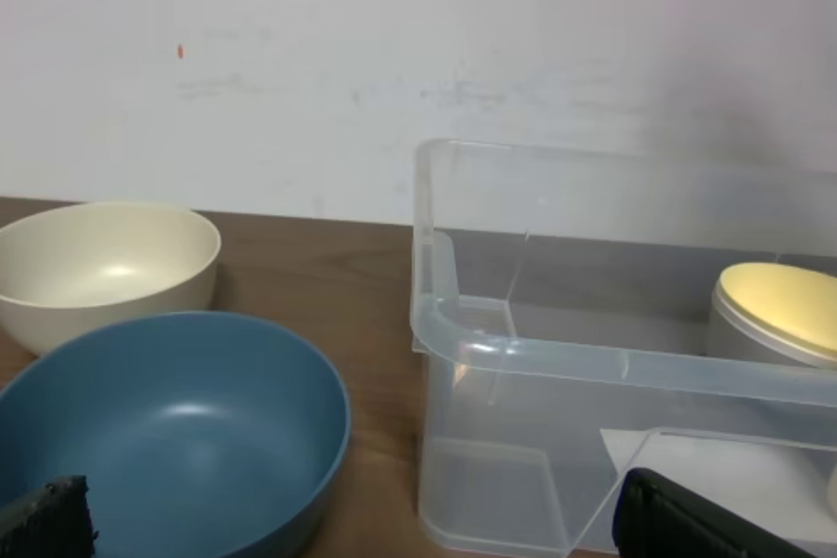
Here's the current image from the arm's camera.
Input: To center the gripper on the container @ [541, 367], go left or right?
Output: Aligning the TCP with the container @ [541, 367] requires a shift to the right.
